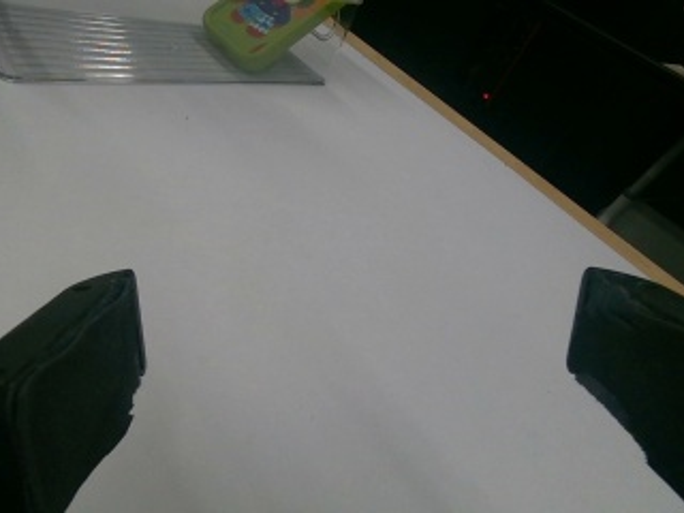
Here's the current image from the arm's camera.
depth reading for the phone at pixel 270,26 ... 35.6 centimetres
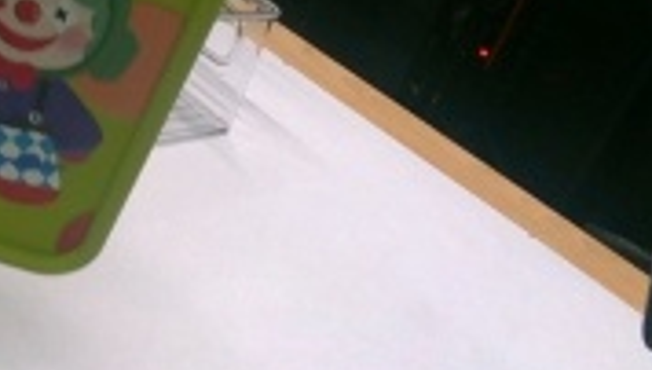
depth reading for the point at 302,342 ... 31.2 centimetres
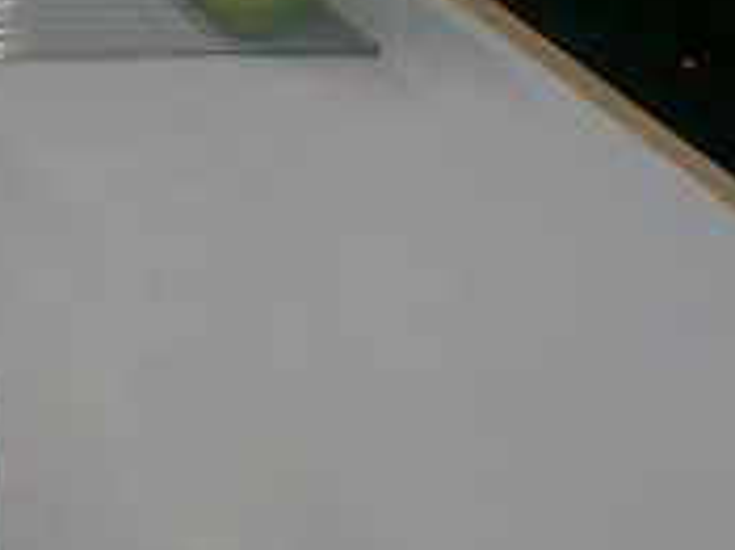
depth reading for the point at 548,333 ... 30.8 centimetres
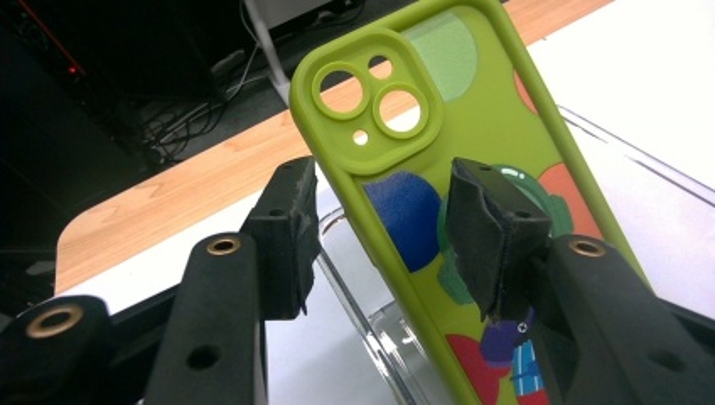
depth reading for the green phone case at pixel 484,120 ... 11.7 centimetres
